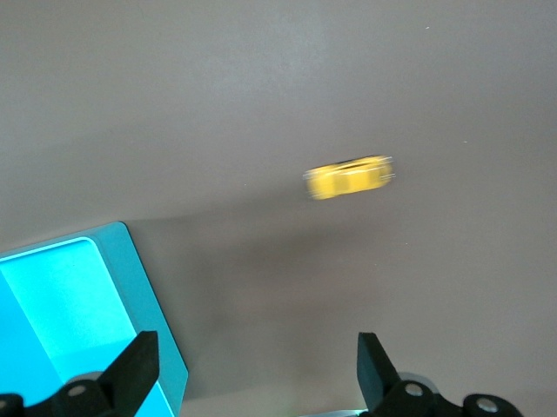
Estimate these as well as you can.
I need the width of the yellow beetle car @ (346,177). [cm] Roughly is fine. Somewhere near 5 cm.
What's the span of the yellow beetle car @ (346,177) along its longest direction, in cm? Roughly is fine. 13 cm.
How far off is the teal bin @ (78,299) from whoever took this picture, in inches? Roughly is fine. 22 in from the camera.
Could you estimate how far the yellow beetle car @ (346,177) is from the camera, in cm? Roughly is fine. It's roughly 50 cm from the lens.
